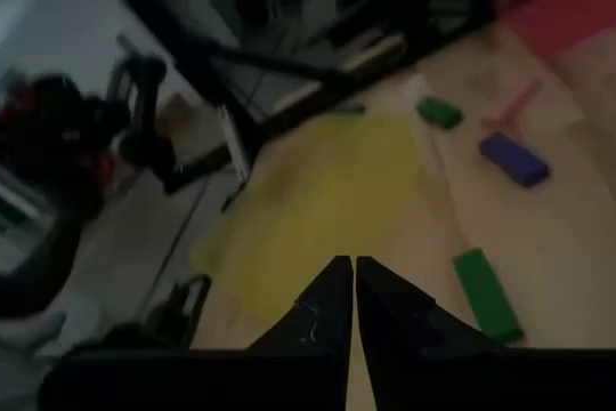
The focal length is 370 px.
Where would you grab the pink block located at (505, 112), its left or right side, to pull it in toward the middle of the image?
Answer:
left
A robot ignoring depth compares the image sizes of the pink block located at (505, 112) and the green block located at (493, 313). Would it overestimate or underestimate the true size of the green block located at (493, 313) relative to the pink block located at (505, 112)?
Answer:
overestimate
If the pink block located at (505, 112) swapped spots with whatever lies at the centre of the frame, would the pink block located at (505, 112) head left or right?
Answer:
left
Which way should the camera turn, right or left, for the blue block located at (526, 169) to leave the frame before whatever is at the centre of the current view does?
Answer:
left
